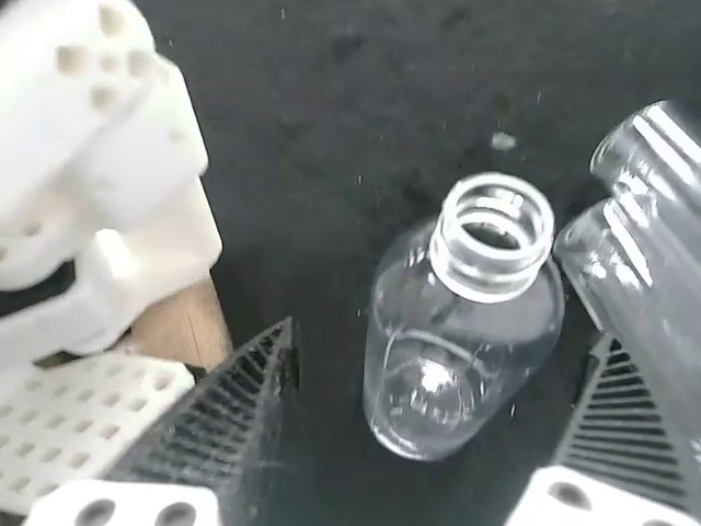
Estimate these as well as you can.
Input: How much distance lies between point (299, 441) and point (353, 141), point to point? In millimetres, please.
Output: 141 mm
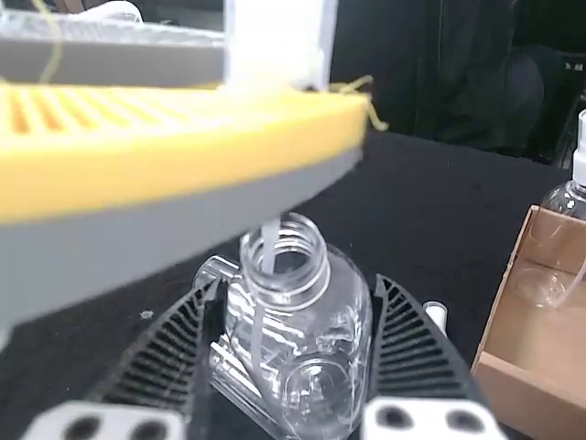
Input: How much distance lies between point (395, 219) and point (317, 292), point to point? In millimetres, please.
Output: 276 mm
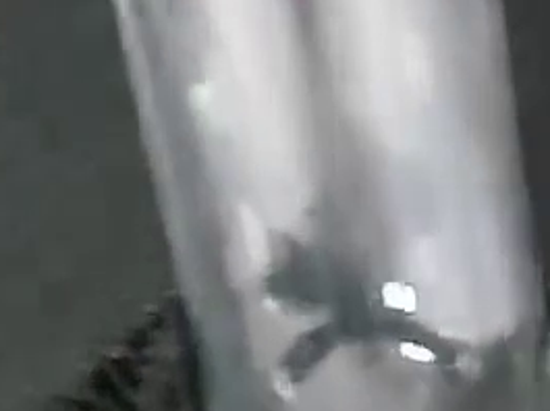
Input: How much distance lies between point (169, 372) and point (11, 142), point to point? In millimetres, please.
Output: 56 mm
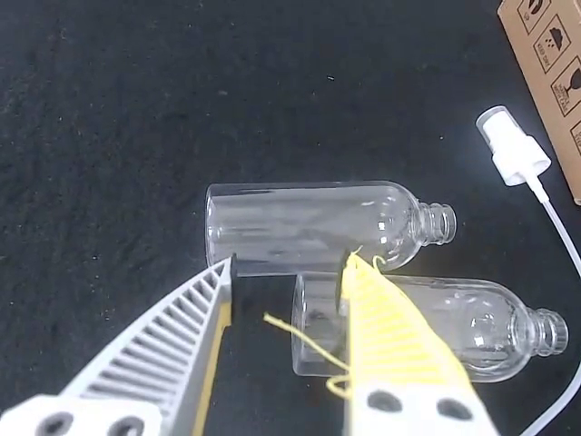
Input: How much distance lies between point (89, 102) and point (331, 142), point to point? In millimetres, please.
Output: 148 mm
